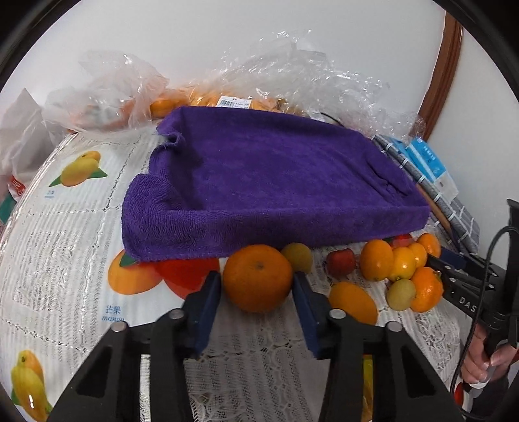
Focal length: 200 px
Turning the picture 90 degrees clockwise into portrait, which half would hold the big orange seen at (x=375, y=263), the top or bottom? bottom
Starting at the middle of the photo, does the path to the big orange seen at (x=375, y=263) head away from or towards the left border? away from
